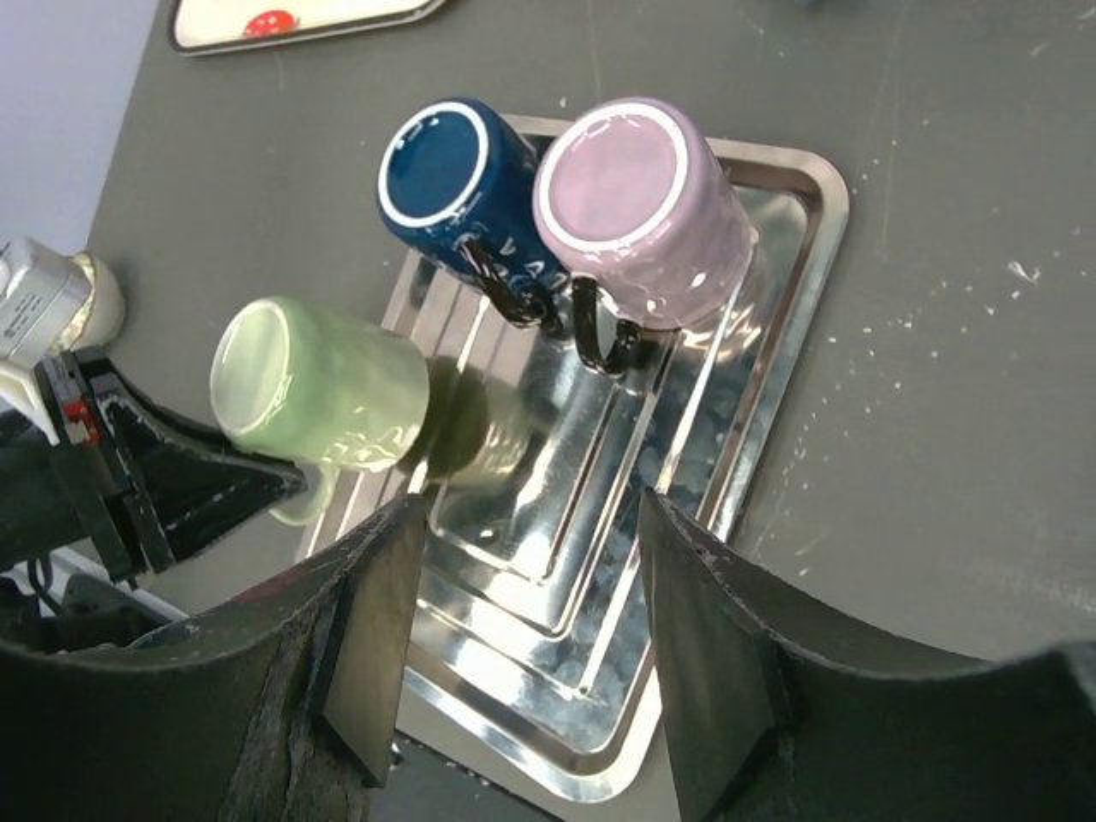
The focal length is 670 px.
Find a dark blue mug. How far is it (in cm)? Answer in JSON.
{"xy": [458, 170], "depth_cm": 34.0}
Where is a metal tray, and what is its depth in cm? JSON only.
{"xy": [535, 463], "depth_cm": 38.9}
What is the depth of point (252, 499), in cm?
35.6
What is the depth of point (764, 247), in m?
0.346
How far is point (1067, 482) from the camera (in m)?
0.272
